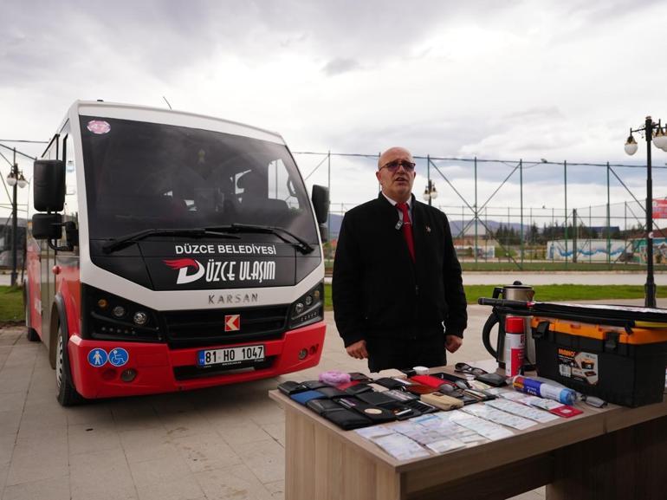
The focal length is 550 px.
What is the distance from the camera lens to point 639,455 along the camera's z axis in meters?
2.78

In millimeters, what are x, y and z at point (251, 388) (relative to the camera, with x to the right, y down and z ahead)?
(-852, 1443, 5699)

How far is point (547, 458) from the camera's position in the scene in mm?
2932

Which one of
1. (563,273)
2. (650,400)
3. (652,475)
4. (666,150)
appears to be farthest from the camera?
(563,273)

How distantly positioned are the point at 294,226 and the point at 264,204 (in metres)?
0.34

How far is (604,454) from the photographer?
2.74 metres

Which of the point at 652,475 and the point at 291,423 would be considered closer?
the point at 291,423

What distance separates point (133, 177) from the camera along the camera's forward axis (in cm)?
446

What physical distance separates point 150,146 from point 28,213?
4.28m

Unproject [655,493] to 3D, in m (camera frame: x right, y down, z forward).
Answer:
(1.66, 1.25, 2.82)

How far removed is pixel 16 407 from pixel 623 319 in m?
5.10

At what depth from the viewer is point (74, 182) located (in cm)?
444

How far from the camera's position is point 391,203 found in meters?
3.26

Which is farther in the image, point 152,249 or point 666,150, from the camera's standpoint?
point 666,150

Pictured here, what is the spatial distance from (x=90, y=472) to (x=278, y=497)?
130 cm

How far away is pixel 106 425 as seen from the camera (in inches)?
175

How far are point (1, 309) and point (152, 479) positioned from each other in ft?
34.9

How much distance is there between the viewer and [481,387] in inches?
92.4

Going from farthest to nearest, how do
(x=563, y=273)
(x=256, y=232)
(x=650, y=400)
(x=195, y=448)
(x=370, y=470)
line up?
(x=563, y=273) → (x=256, y=232) → (x=195, y=448) → (x=650, y=400) → (x=370, y=470)

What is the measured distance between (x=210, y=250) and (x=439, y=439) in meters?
3.04

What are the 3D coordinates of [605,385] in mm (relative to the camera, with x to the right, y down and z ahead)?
(1056, 524, 2123)

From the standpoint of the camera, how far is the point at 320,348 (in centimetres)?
512
